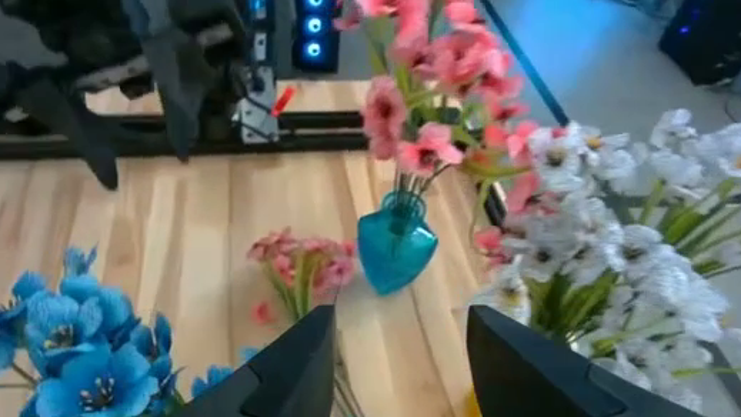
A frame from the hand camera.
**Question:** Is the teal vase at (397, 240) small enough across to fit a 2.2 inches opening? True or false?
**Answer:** False.

